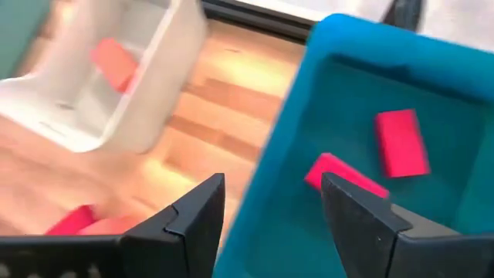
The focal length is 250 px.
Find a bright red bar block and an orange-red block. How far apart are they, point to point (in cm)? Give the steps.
Bright red bar block: at (404, 154), depth ≈ 22.4 cm
Orange-red block: at (112, 58), depth ≈ 27.8 cm
Gap in the image plane ≈ 31.2 cm
Depth gap = 27.8 - 22.4 = 5.4 cm
Straight-line distance = √(gap in the image plane² + depth gap²) = √(31.2² + 5.4²) = 31.7 cm
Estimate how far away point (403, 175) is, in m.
0.22
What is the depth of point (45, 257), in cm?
3.6
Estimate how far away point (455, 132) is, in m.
0.24
